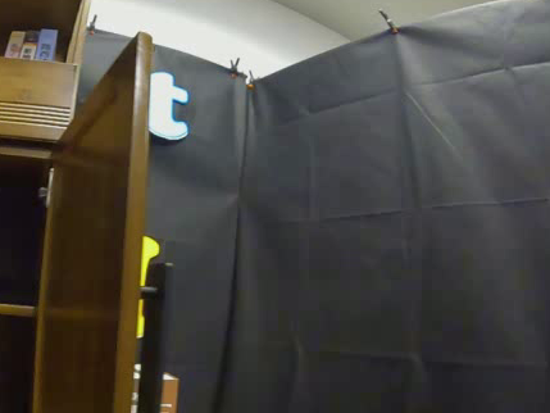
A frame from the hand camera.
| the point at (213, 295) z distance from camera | 1.21 m |
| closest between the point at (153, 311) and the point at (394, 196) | the point at (153, 311) |
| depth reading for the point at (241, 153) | 1.40 m |
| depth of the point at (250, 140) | 1.41 m |
